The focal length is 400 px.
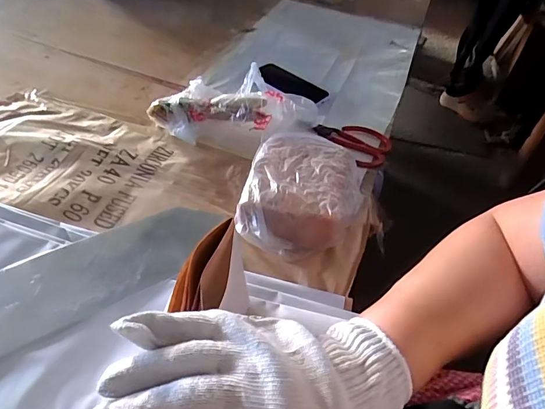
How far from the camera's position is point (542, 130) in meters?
1.489

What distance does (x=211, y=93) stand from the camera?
2.075 feet

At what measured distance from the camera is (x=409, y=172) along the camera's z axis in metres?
1.751

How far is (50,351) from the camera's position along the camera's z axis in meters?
0.345

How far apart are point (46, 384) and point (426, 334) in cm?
30.7

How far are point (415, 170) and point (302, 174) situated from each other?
4.582 feet

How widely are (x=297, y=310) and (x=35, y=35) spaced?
794mm

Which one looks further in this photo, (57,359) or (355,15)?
(355,15)

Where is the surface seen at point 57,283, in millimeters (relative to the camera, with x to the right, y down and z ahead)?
(-218, 80, 398)

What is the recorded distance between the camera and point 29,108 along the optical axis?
2.077ft

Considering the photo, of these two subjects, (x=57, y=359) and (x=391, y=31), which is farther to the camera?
(x=391, y=31)

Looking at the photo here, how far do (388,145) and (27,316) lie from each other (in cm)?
54.0

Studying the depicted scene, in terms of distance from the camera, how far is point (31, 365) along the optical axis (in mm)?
336

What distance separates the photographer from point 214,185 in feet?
1.788

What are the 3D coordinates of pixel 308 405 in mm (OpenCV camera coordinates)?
(19, 106, 208)

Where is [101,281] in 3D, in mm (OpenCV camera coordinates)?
(-176, 80, 404)

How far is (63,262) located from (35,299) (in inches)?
1.94

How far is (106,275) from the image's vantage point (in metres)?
0.411

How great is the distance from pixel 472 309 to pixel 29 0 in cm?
113.3

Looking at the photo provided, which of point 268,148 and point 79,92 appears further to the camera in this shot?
point 79,92

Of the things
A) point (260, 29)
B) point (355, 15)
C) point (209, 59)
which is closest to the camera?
point (209, 59)

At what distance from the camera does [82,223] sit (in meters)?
0.479

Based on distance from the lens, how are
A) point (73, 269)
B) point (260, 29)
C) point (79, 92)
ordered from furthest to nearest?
point (260, 29)
point (79, 92)
point (73, 269)
